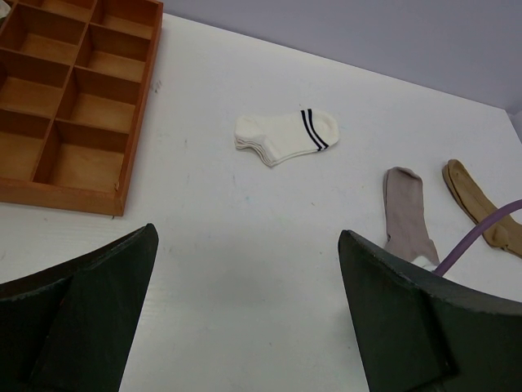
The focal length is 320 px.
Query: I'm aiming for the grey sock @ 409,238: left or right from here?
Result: right
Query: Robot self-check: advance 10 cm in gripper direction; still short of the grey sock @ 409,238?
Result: yes
